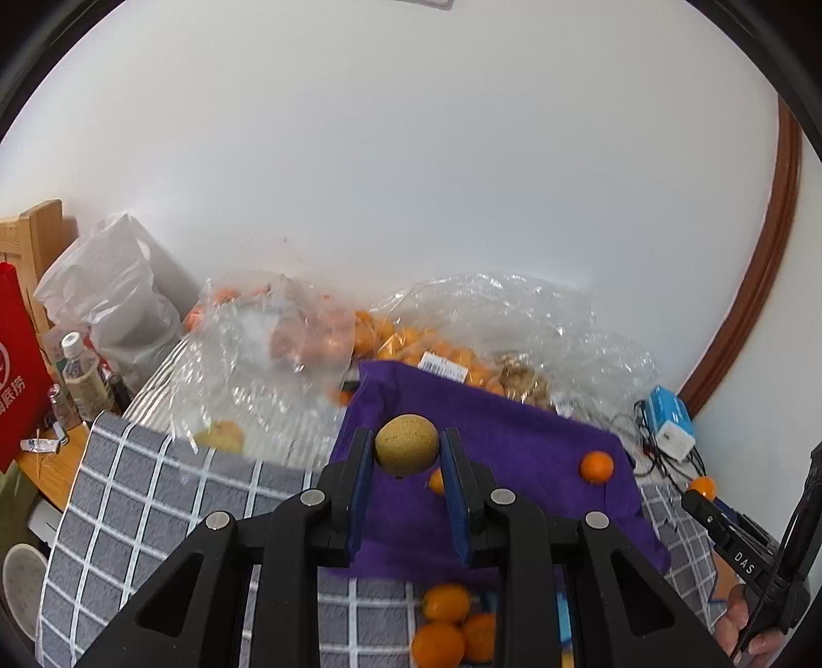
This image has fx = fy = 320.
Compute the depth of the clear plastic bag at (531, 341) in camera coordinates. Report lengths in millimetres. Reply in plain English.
Relative to the camera, the clear plastic bag at (531, 341) sits at a depth of 418 millimeters.

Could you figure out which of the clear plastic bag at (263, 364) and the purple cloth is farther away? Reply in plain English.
Seen from the camera, of the clear plastic bag at (263, 364) and the purple cloth the further one is the purple cloth.

